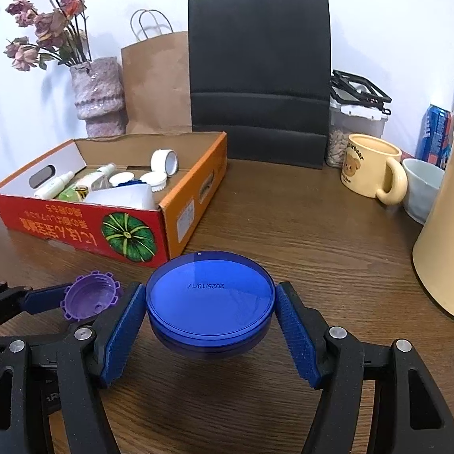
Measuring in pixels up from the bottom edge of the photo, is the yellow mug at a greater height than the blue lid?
Yes.
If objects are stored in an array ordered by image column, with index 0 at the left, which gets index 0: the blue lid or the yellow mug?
The blue lid.
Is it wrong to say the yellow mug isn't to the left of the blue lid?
No.
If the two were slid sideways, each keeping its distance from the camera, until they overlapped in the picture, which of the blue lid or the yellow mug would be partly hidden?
The yellow mug.
